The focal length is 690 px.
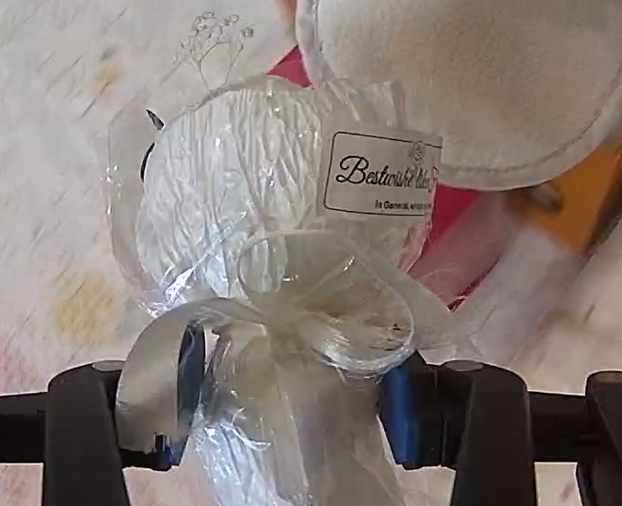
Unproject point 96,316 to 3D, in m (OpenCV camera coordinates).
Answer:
(-0.129, 0.040, 0.403)

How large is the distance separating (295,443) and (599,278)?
0.21m

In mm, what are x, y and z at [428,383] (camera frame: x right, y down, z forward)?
(19, 22, 111)

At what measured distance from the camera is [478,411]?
9.2 centimetres

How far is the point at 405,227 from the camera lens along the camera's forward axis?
133 millimetres

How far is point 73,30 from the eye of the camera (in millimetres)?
504

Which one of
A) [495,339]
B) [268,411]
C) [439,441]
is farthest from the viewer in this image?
[495,339]

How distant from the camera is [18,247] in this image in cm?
43.6

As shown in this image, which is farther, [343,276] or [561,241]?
[561,241]

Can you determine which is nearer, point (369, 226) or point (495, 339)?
point (369, 226)

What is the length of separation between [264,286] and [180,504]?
255mm

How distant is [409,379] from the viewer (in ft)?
0.37

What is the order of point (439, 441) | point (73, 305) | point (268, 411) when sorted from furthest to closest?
point (73, 305), point (268, 411), point (439, 441)

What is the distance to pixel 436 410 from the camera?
0.355 feet

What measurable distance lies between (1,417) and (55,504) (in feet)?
0.09

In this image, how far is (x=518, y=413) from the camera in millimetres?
91

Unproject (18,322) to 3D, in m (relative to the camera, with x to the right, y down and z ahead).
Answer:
(-0.187, 0.048, 0.415)

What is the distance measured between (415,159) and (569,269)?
243mm

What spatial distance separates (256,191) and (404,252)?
0.03m

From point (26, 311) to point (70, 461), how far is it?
1.222ft

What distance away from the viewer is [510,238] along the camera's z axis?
1.175 feet

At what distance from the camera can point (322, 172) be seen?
128 mm
